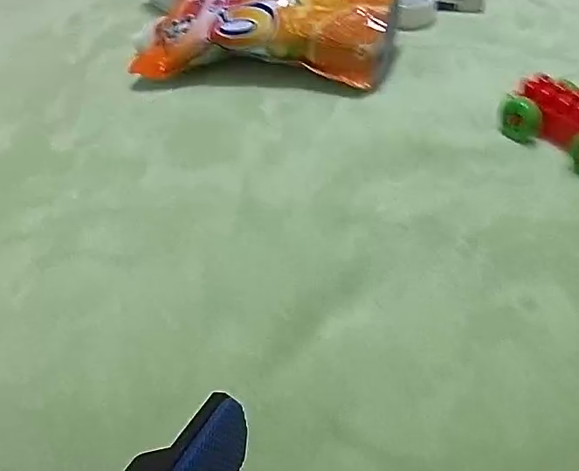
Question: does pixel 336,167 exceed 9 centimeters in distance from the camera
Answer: yes

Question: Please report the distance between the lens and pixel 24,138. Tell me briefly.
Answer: 27.4 centimeters.

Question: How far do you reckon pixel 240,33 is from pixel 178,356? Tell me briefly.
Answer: Close to 16.3 centimeters.

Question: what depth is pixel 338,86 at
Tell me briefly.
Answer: Approximately 25.7 centimeters.

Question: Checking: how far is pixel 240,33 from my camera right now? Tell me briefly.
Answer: About 25.5 centimeters from the camera.

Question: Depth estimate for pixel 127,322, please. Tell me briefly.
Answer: 17.8 centimeters.

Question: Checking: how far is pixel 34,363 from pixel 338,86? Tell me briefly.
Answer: About 18.3 centimeters.

